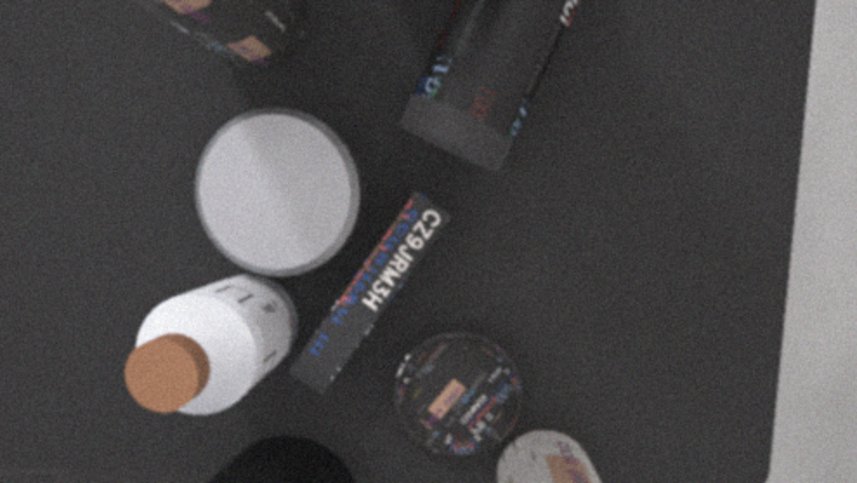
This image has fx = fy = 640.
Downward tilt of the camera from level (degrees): 86 deg
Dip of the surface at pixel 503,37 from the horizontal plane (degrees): 6 deg
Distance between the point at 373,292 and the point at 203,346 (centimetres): 9cm
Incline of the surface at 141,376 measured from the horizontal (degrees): 0 deg
